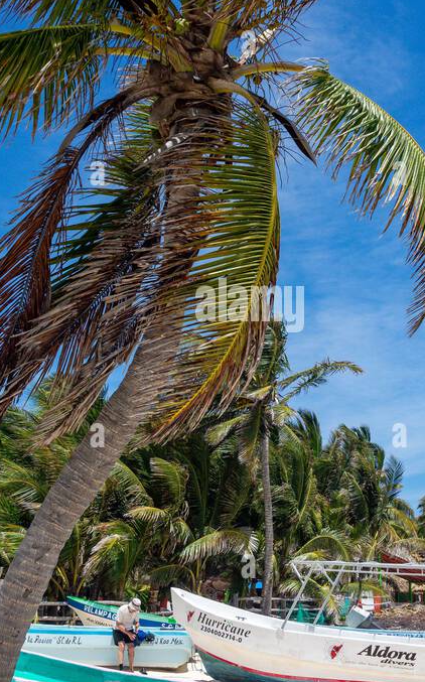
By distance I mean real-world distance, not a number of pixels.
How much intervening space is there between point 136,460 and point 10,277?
23.7m

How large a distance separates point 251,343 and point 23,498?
874 inches

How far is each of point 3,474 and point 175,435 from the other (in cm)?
2209

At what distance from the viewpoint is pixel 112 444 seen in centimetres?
605

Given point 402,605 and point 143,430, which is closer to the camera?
point 143,430

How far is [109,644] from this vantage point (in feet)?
59.4

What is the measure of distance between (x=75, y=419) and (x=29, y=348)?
654 mm

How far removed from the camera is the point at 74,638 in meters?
18.3

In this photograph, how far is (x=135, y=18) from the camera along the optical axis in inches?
243

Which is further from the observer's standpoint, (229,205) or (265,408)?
(265,408)

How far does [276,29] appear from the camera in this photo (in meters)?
6.63

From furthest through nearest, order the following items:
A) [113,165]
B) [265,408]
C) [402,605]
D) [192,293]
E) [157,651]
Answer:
[402,605]
[265,408]
[157,651]
[113,165]
[192,293]

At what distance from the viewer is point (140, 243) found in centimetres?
613

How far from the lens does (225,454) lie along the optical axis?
30550 millimetres

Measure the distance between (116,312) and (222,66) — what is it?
1956mm

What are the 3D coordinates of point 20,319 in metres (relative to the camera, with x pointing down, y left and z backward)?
(-0.16, 1.48, -6.71)

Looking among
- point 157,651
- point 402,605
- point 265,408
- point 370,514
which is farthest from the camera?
point 370,514

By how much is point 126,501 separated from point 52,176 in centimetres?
2246

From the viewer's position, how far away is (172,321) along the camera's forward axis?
19.0 feet

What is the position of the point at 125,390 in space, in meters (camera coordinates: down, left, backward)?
(0.35, 0.61, -6.11)

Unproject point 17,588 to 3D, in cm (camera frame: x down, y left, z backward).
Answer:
(174, 136, -608)

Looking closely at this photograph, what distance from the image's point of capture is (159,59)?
6281mm

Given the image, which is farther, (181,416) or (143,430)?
(143,430)
